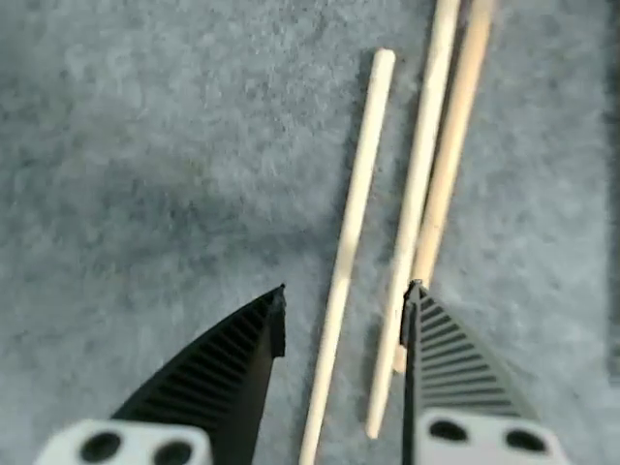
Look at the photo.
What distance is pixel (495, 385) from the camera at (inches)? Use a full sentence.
Seen from the camera, pixel (495, 385) lies at a depth of 3.4in.
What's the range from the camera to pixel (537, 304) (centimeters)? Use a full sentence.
Pixel (537, 304) is at a depth of 14.3cm.
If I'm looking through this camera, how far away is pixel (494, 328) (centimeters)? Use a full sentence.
Relative to the camera, pixel (494, 328) sits at a depth of 14.8cm.
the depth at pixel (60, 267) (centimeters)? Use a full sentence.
From the viewpoint of this photo, pixel (60, 267) is 16.8cm away.
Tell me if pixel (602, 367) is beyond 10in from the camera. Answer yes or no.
no
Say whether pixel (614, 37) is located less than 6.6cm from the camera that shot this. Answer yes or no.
no
